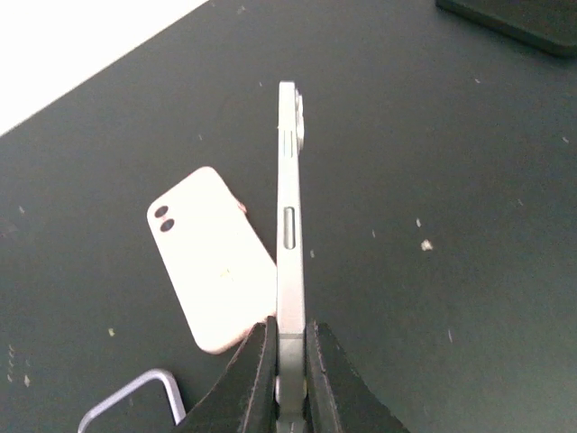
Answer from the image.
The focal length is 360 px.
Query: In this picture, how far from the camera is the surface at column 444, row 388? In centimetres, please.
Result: 19.7 centimetres.
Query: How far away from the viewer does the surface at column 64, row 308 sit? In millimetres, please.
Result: 313 millimetres.
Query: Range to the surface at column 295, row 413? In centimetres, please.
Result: 8.6 centimetres.
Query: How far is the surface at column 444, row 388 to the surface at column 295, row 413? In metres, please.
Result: 0.147 metres.
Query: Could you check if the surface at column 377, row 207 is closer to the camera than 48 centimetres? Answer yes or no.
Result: Yes.
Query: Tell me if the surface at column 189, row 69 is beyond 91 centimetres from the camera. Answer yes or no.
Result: No.
